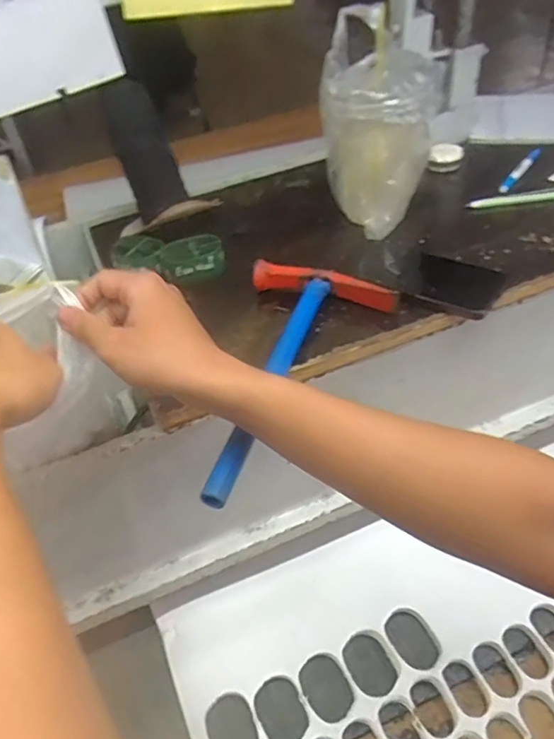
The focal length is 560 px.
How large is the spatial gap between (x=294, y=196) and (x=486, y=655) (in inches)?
24.20

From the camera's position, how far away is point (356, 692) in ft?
1.894

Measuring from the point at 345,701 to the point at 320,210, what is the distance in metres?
0.589

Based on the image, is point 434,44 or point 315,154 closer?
point 434,44

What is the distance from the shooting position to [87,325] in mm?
386

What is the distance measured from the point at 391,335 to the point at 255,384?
20.2 centimetres

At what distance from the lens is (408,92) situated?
57.9cm

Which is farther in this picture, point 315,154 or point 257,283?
point 315,154

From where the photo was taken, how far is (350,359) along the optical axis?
52.0 centimetres

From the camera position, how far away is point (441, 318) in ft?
1.764

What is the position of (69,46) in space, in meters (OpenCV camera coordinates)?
(-0.233, -0.363, 0.638)

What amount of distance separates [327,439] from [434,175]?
533 mm

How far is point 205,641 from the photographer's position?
2.075 feet

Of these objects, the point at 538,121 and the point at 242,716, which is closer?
the point at 242,716

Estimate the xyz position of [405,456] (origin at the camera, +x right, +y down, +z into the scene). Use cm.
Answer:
(8.2, 5.6, 35.4)

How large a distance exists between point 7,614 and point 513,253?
1.892 ft

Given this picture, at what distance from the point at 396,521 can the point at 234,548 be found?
11.49 inches

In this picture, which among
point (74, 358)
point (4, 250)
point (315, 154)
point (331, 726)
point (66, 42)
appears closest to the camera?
point (74, 358)

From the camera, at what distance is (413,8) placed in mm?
700

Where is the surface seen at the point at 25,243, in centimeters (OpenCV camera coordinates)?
(-33.4, -16.7, 74.4)

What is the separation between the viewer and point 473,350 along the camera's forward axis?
0.609 m

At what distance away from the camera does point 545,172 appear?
0.763 m

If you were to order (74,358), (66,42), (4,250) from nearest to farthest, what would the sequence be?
1. (74,358)
2. (66,42)
3. (4,250)
